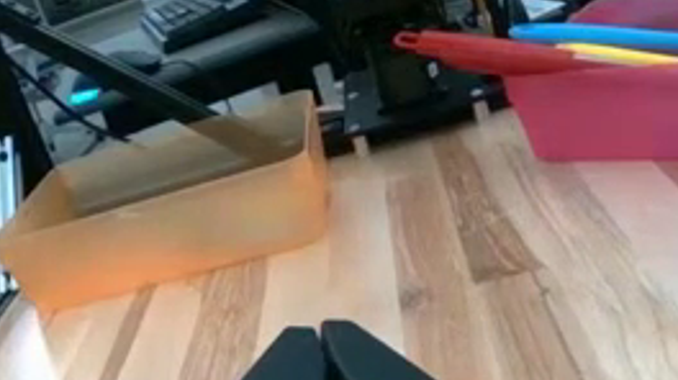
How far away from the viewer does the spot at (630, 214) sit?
Estimated at 52 cm.
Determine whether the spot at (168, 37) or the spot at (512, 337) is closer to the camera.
That would be the spot at (512, 337).
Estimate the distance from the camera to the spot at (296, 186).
It's roughly 60 cm from the lens.
